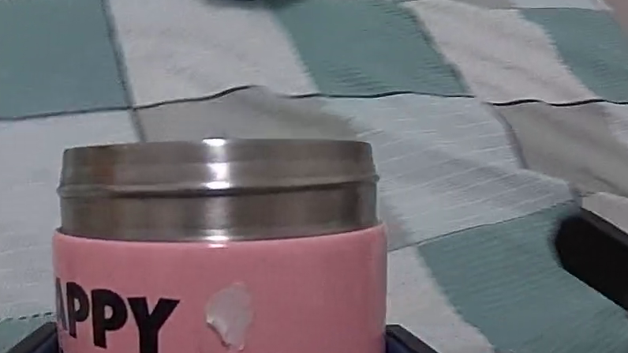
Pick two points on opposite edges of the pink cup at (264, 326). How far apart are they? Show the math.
Real span ≈ 6.5 cm
Endpoints: (58, 326), (383, 326)
Apparent span = 383 - 58 = 325 px
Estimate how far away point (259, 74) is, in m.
0.31
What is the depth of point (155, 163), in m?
0.10
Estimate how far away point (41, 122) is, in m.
0.27
